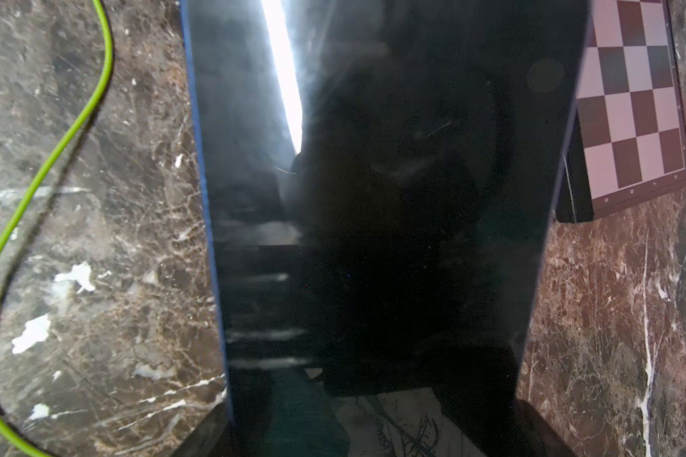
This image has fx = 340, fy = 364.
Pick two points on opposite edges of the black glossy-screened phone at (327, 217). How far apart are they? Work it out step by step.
Actual size ≈ 6.9 cm
Edges: (206, 217), (549, 217)
Size in pixels = 549 − 206 = 343 px
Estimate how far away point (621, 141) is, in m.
0.249
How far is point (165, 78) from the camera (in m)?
0.152
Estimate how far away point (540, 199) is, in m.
0.069
